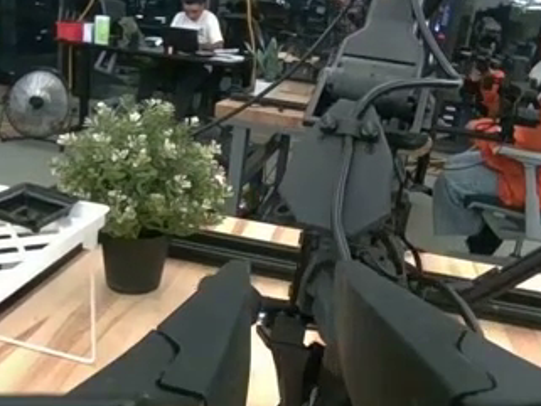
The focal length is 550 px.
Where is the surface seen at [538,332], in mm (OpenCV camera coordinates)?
(307, 149, 641)

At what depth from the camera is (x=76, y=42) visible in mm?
3687

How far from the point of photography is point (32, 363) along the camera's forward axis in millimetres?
479

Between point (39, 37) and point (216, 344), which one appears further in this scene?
point (39, 37)

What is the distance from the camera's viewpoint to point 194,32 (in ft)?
11.467

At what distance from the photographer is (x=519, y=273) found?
2.098 ft

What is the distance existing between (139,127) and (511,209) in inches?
70.50

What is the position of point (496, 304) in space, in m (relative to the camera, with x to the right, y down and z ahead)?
(0.267, 0.120, 0.660)

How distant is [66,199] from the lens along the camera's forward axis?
44.0 centimetres

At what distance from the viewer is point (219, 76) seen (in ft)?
11.968

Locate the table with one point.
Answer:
(479, 334)

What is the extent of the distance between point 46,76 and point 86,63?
0.380 m

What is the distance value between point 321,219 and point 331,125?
5.6 cm

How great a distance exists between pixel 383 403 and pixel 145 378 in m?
0.037

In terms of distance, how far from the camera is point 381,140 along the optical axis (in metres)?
0.331

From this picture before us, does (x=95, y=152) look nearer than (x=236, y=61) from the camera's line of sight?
Yes

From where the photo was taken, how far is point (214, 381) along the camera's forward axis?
0.063 m

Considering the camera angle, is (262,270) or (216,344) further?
(262,270)
